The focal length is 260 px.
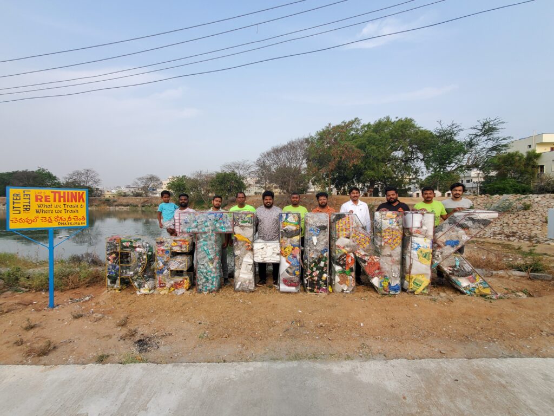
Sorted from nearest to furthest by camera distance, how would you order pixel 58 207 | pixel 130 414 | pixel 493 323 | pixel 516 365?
pixel 130 414, pixel 516 365, pixel 493 323, pixel 58 207

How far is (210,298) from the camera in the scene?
4074 mm

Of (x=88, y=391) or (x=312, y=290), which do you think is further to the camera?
(x=312, y=290)

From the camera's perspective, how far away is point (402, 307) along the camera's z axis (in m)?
3.70

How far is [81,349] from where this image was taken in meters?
2.83

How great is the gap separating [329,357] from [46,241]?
19.6 meters

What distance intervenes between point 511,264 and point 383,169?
64.5 feet

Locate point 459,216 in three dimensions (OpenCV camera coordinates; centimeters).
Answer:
(290, 14, 406)

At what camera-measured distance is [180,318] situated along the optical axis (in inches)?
137

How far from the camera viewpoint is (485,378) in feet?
7.64

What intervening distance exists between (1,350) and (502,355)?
542 cm

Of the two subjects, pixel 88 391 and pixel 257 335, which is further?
pixel 257 335

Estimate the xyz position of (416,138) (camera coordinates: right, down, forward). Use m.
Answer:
(13.50, -6.71, 24.62)

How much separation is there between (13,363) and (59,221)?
209cm

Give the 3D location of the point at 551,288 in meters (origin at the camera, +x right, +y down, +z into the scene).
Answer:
(4.91, 1.44, 4.57)

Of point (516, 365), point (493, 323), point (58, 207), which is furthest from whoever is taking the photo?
point (58, 207)

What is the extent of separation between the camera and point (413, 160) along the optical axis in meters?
26.5

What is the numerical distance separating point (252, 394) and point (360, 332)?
5.02 feet

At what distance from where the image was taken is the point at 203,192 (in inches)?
1528

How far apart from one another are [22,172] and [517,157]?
77.0 metres

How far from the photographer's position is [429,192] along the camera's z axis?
14.9 feet

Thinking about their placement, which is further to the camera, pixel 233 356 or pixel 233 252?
pixel 233 252

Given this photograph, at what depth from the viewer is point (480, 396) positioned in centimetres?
214
